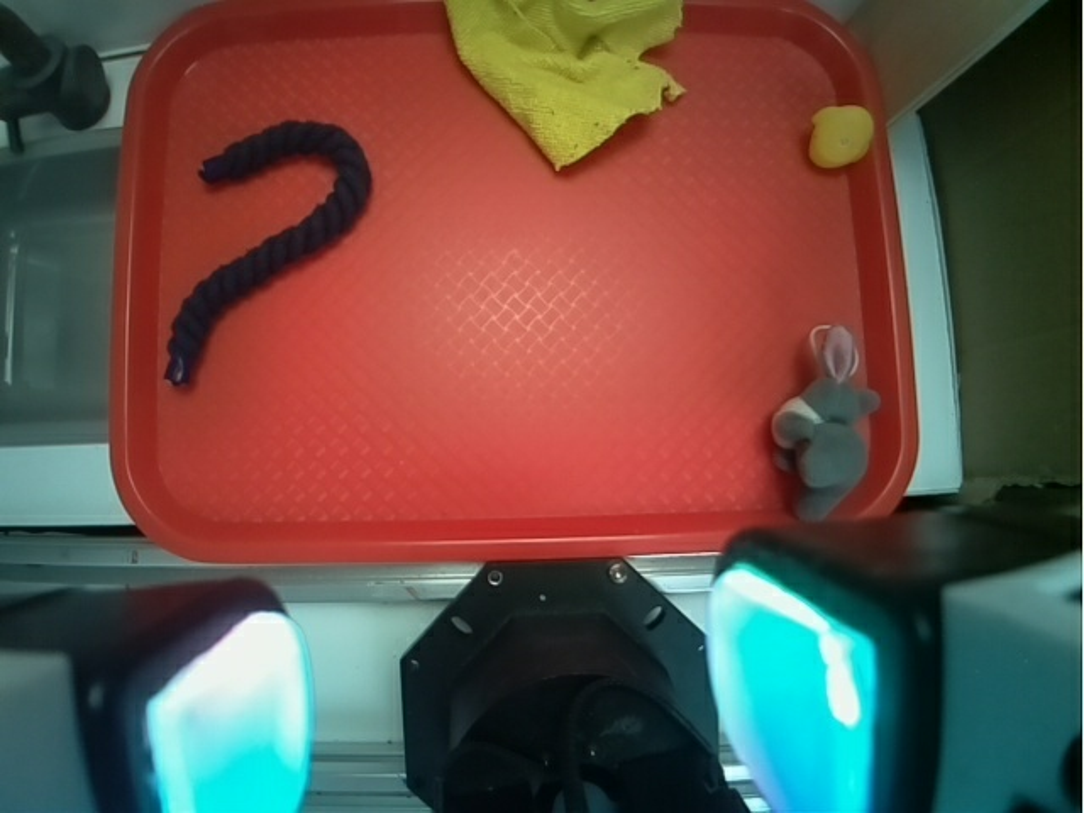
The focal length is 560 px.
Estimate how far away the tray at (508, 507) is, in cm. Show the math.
Actual size ≈ 41.5 cm
Edges: (116, 282), (905, 282)
Apparent size = 905 - 116 = 789 px
Depth = focal length * actual size / apparent size = 560 * 41.5 / 789 = 29.5 cm
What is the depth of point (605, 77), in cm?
29.6
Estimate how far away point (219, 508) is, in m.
0.285
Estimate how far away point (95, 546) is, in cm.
29.4
